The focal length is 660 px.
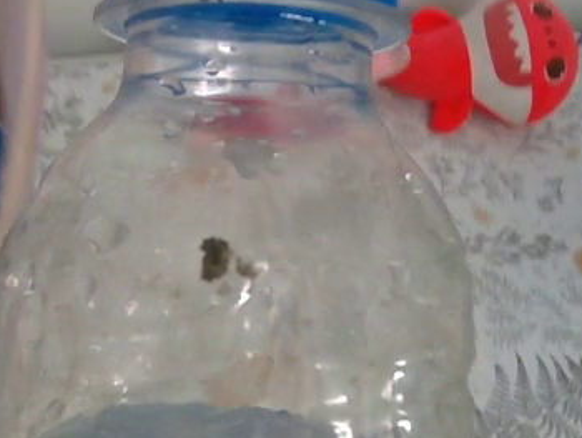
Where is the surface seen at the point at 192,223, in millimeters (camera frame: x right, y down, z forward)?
(-11, 1, 71)

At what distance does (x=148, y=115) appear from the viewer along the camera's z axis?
0.08m

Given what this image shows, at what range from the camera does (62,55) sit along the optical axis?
624mm

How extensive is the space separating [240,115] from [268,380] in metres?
0.03

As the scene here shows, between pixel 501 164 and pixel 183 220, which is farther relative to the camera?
pixel 501 164

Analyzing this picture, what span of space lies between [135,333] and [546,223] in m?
0.63

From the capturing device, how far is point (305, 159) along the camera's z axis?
0.08 m

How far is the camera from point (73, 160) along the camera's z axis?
0.08 metres

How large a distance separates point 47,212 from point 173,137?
0.02 metres

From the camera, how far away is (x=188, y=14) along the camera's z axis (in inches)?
3.17

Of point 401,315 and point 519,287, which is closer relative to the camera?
point 401,315

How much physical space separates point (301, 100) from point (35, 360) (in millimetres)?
44

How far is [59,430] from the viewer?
60 millimetres

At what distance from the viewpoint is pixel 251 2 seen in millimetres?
79

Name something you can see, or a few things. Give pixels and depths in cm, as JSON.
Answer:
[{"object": "bottle", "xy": [225, 338], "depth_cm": 6.4}]

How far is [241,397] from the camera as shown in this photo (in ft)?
0.20

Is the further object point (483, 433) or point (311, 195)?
point (483, 433)

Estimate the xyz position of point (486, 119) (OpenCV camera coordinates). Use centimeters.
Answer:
(19.2, -9.7, 69.6)
